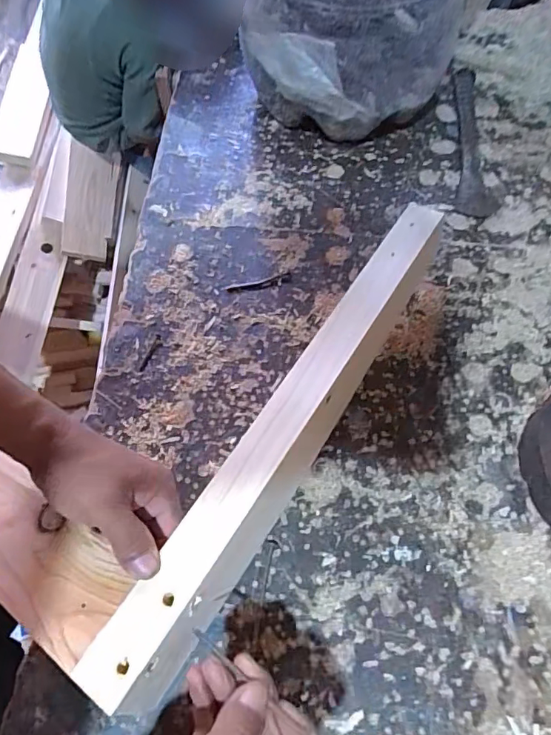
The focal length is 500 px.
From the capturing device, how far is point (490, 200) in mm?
547

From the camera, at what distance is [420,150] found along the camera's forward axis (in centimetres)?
58.6

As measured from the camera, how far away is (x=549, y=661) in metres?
0.352

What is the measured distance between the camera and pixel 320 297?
0.499 meters

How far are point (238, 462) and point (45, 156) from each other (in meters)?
0.924

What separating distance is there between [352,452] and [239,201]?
0.309 meters

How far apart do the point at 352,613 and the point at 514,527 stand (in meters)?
0.145

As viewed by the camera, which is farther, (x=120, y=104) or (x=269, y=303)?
(x=120, y=104)

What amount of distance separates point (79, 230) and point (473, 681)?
3.291 feet

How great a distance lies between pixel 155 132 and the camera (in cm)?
88.9

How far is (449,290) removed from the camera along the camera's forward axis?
0.499m

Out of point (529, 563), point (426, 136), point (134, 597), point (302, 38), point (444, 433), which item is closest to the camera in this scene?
point (134, 597)

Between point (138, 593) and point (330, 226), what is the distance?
40.1cm

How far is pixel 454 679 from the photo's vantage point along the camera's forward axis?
34.8 cm

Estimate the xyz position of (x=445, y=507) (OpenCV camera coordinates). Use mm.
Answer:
(137, 113, 402)

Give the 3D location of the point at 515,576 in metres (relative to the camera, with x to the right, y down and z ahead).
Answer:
(0.183, 0.159, 0.378)

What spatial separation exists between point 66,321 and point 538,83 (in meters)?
1.016

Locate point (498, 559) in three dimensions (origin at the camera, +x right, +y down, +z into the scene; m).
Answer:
(0.172, 0.148, 0.384)

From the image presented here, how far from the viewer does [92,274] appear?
122.2 centimetres

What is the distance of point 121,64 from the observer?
30.70 inches

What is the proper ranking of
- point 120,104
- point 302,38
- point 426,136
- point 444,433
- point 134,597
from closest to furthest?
point 134,597 → point 444,433 → point 302,38 → point 426,136 → point 120,104

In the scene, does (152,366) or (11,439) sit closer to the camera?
(11,439)

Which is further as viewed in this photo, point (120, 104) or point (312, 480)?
point (120, 104)
